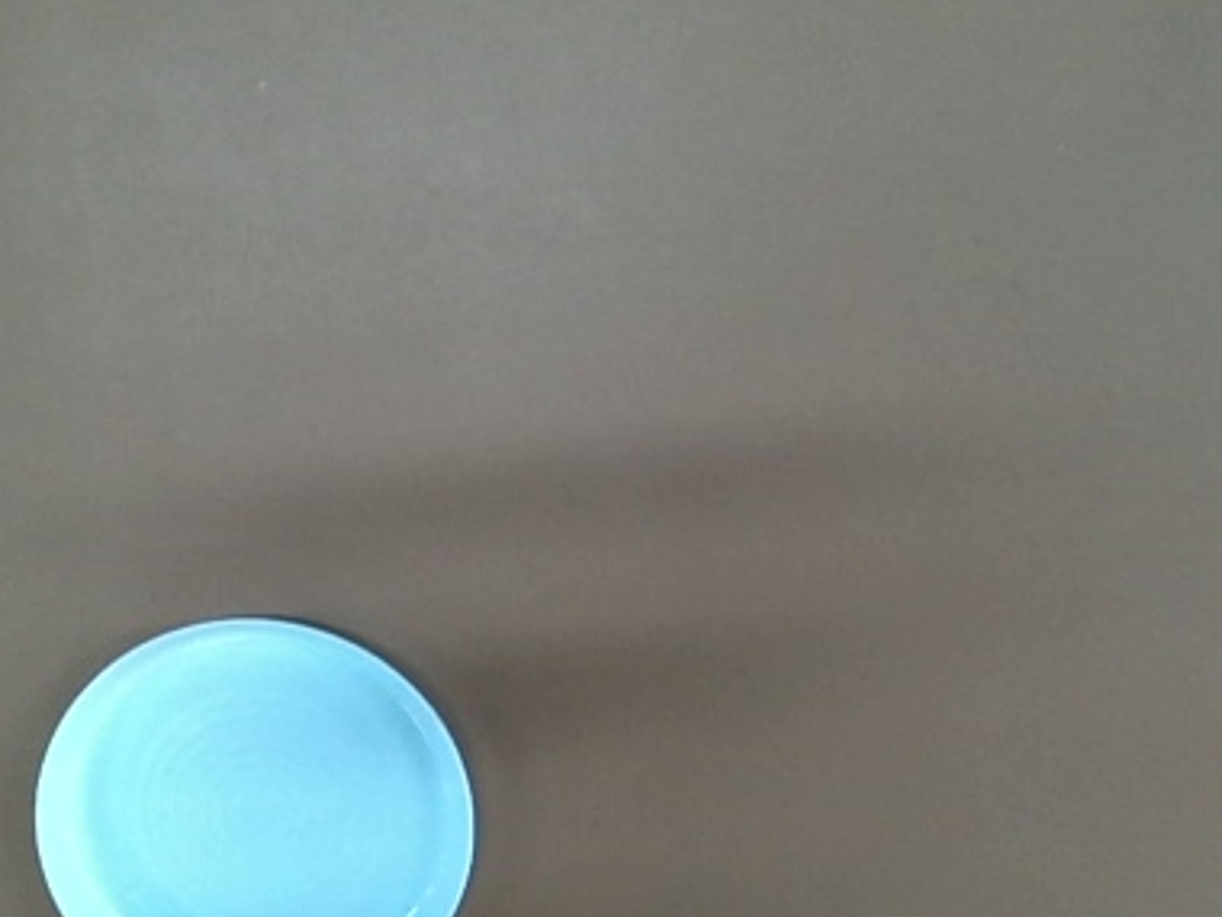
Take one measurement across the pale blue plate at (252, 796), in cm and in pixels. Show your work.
True size ≈ 18.5 cm
Edge pixels: (36, 822), (471, 822)
Apparent size = 471 - 36 = 435 px
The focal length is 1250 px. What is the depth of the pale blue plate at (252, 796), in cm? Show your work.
Distance from the camera = focal length * true size / apparent size = 1250 * 18.5 / 435 = 53.2 cm
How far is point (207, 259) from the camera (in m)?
0.496
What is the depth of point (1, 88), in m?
0.483
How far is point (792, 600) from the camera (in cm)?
52.2
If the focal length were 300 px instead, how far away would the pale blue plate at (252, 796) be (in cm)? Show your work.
Distance from the camera = focal length * true size / apparent size = 300 * 18.5 / 435 = 12.8 cm
